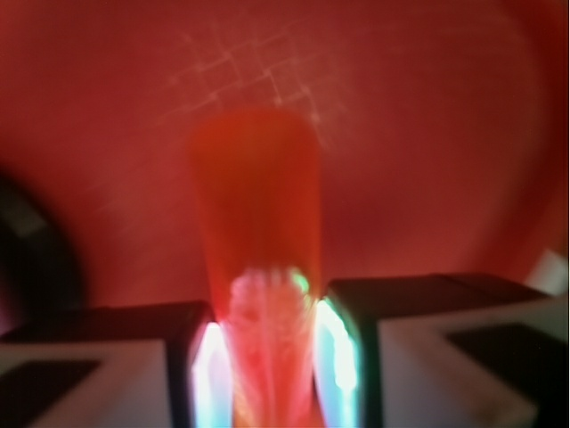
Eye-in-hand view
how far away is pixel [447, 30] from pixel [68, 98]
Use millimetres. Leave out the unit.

108

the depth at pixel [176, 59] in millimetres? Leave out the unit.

77

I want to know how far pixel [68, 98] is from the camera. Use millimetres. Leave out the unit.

76

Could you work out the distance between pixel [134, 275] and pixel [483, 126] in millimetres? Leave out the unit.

123

